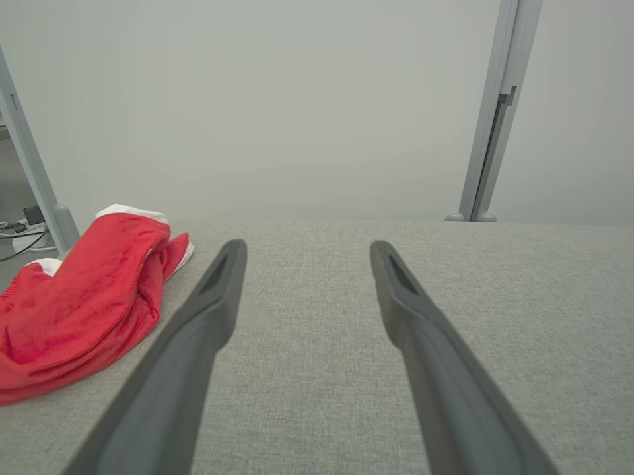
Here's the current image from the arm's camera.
What's the distance to the crumpled garment at (85, 308) from the camera position? Measure in centimeters.
Answer:
24
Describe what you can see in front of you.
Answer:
A crumpled red and white piece of fabric lies on the left side of a flat grey surface, with my two grey gripper fingers reaching in from the bottom. Behind it is a plain pale panel with metal posts, and some cables are visible at the far left edge.
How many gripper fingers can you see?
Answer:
Two.
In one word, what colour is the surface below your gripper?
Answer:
Grey
distance from the surface at (148, 97) to the crumpled garment at (85, 308)? Measure in centimeters.
Answer:
57
How far away does the metal frame leg at (20, 139) sit from the point where this was shot? Measure in centimeters.
Answer:
74
Please report the distance between the lens and the surface at (351, 54). Measure in centimeters.
Answer:
58
